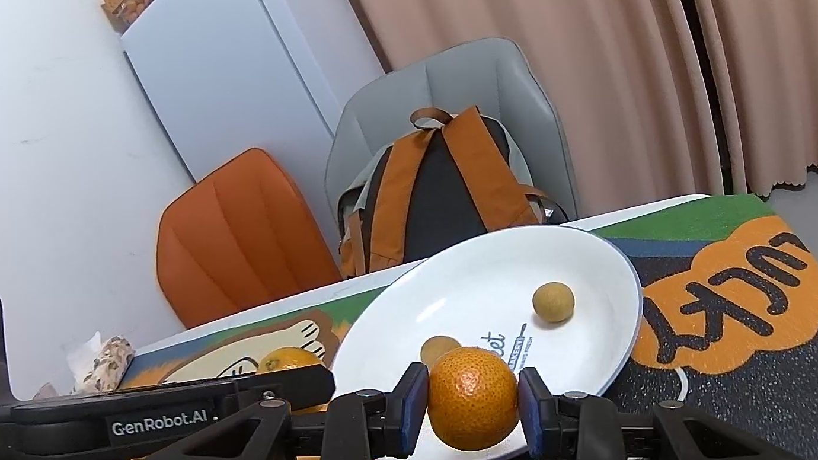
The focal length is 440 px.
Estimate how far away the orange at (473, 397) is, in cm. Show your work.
Physical span ≈ 3.3 cm
Edges: (473, 347), (473, 450)
Apparent span = 450 − 347 = 103 px
Depth = focal length × physical span ÷ apparent span = 440 × 3.3 ÷ 103 = 14.1 cm
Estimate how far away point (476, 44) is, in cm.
69.5
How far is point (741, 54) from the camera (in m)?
1.09
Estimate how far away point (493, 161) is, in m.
0.62
